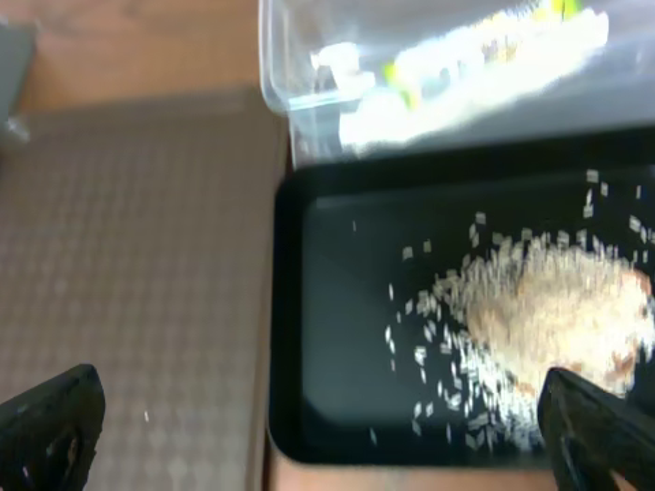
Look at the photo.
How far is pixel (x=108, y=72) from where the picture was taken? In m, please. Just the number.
0.432

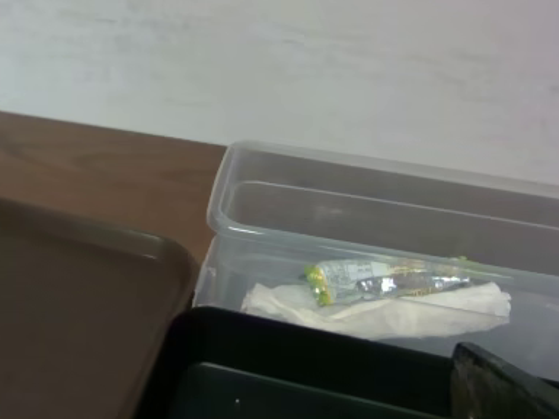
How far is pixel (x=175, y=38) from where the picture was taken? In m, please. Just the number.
0.555

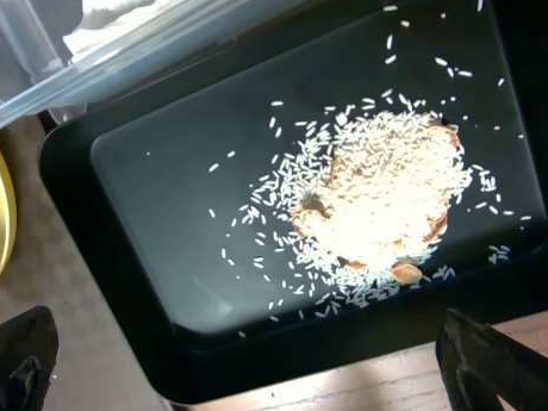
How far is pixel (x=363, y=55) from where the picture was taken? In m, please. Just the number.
0.221

